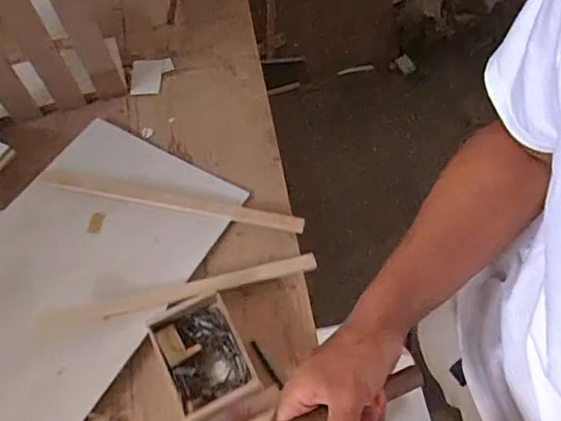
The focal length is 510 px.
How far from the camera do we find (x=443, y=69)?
173.7 cm

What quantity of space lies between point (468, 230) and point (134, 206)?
519 mm

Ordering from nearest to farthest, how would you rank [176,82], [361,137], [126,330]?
[126,330], [176,82], [361,137]

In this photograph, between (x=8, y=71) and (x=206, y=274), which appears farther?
(x=8, y=71)

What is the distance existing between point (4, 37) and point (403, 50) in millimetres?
1308

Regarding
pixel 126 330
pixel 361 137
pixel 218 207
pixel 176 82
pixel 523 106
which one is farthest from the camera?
pixel 361 137

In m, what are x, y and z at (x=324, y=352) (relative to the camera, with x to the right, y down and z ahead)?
(0.035, 0.113, 0.407)

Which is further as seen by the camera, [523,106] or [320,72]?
[320,72]

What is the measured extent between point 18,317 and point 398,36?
151.6cm

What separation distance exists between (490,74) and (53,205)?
25.09 inches

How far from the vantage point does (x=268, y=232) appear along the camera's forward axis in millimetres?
762

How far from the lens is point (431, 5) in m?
1.70

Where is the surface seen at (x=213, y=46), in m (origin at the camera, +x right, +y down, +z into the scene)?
(-0.128, -0.310, 0.967)

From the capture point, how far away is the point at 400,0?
1763 mm

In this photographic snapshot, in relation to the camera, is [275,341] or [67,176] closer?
[275,341]

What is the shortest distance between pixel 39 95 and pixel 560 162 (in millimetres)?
841

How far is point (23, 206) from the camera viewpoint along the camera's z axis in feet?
2.53

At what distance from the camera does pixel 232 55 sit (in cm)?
97.3

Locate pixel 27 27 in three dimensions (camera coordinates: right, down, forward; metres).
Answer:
(-0.400, -0.290, 0.807)

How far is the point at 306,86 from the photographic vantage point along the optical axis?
179.9 cm

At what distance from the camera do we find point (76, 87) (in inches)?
35.11

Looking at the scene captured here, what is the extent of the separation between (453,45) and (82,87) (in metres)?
1.30

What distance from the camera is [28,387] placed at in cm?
65.9
